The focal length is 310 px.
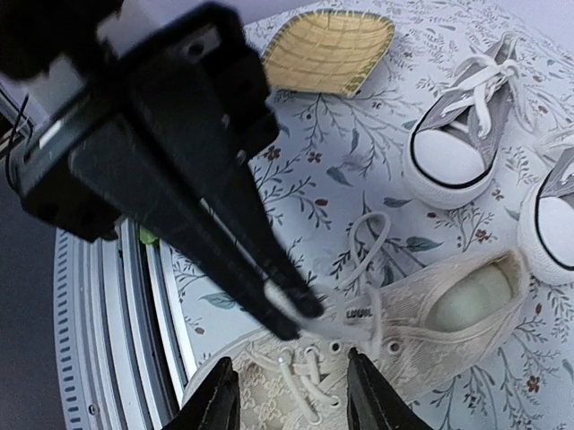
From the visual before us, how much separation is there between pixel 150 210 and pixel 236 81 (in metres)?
0.07

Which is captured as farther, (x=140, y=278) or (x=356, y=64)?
(x=356, y=64)

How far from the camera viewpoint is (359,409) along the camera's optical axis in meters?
0.08

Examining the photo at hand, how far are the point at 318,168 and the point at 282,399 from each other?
0.21 meters

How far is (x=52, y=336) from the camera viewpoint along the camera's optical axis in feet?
0.83

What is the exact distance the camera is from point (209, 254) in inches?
2.80

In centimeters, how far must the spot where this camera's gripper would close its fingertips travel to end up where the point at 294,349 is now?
8.4

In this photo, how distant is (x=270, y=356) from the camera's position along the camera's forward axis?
0.567 ft

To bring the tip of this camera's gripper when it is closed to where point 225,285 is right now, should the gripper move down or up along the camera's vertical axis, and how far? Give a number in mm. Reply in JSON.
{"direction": "up", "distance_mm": 35}

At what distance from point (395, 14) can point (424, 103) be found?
257 mm

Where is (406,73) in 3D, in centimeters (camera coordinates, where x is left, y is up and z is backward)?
(-15.4, 18.2, -35.0)

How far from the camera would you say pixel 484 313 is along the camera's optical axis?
161mm

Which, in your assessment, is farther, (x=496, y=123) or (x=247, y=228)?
(x=496, y=123)

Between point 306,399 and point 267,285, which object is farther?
point 306,399

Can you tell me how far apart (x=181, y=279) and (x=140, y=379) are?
0.339 ft

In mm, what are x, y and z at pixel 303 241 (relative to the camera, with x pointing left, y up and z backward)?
(-13, -25, -261)

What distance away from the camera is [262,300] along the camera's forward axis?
7.1cm

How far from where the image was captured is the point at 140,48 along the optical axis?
3.43 inches

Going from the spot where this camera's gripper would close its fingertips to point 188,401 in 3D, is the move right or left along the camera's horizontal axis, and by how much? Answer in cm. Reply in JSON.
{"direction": "left", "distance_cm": 2.7}

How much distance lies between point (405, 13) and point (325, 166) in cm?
38.1

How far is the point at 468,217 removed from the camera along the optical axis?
24.0cm

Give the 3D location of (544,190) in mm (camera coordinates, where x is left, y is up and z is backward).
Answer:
(-219, 19, -197)

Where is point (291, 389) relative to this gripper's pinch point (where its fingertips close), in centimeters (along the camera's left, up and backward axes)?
(-0.1, -4.9, -6.1)

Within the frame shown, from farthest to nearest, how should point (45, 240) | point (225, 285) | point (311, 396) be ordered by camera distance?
point (45, 240)
point (311, 396)
point (225, 285)

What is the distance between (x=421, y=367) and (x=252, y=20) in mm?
664

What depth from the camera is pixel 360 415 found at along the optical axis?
0.08 metres

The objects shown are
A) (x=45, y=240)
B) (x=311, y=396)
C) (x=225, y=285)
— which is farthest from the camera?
(x=45, y=240)
